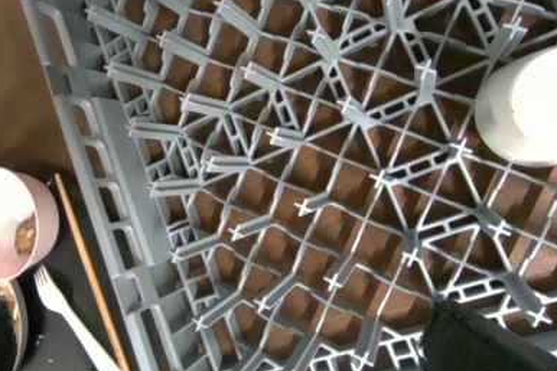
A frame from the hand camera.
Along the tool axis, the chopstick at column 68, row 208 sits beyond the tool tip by 34.4 cm.
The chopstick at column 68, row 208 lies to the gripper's left.
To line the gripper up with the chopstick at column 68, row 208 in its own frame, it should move 15.9 cm left and 18.3 cm down.
